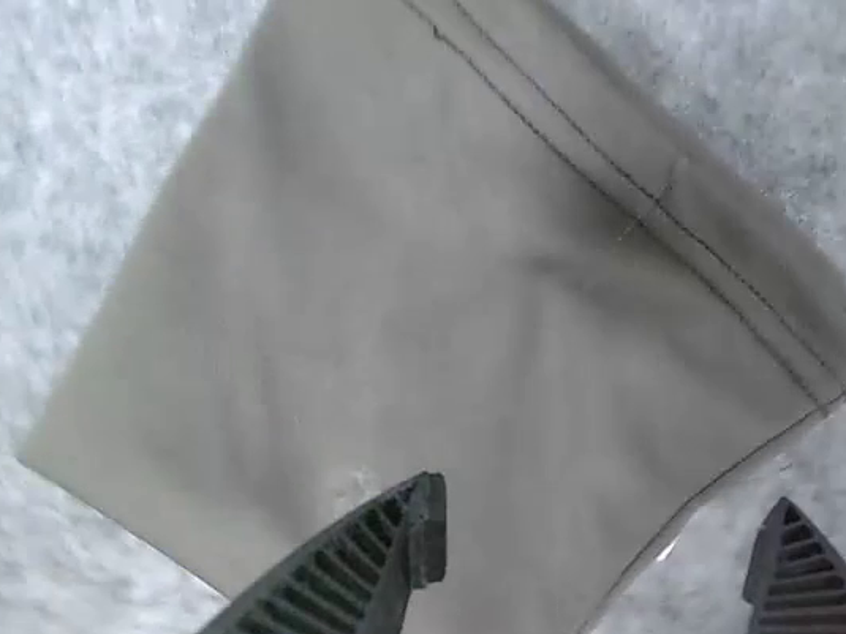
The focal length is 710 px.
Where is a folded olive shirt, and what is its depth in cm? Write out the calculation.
Position in the image: (451, 362)
Edge pixels: (179, 159), (693, 511)
Size in the image = √((693 - 179)² + (511 - 159)²) = 623 px
Actual size ≈ 17.4 cm
Depth = focal length · actual size / size in the image = 710 · 17.4 / 623 = 19.8 cm
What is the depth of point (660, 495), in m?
0.212
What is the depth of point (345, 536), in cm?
11.0
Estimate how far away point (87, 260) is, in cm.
20.0
